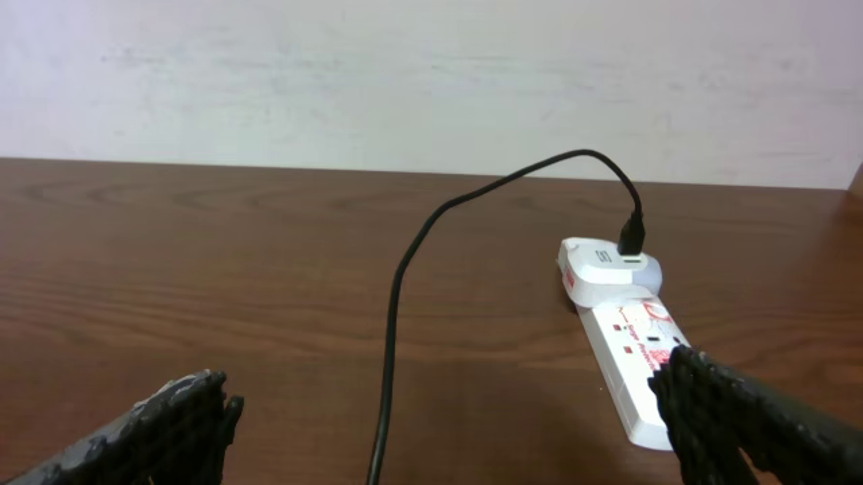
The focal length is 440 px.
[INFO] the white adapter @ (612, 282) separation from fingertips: 27.2 centimeters
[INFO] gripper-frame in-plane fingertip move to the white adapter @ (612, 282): right 13.8 centimeters / down 9.4 centimeters
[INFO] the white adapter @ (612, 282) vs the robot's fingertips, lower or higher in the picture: higher
